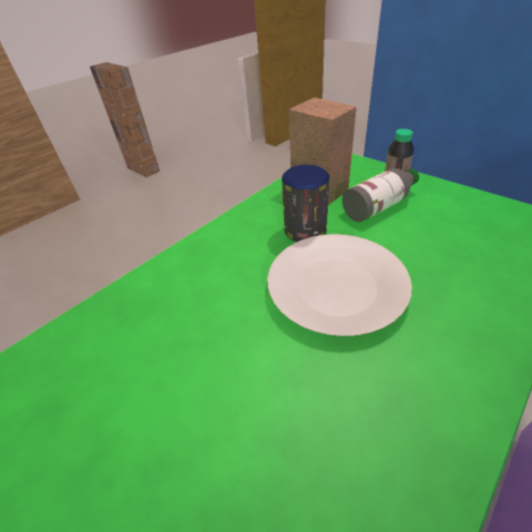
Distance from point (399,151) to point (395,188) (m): 0.101
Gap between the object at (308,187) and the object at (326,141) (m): 0.052
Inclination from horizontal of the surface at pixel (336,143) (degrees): 90
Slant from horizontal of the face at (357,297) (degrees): 0
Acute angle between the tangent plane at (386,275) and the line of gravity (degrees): 67
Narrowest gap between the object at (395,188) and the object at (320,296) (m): 0.056
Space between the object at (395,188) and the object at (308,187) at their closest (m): 0.049
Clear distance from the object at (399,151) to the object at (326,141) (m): 0.083
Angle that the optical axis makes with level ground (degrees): 42
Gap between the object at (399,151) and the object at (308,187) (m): 0.194
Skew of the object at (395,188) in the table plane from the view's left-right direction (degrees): 35
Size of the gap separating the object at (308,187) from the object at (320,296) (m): 0.006
